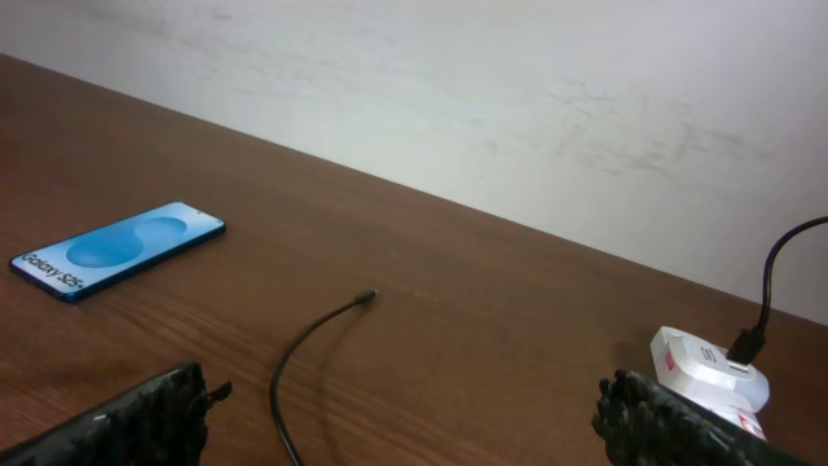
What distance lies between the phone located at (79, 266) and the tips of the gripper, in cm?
36.9 cm, roughly.
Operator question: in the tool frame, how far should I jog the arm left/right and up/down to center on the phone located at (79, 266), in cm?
It's 27.4 cm to the left and 9.7 cm down in the gripper's frame.
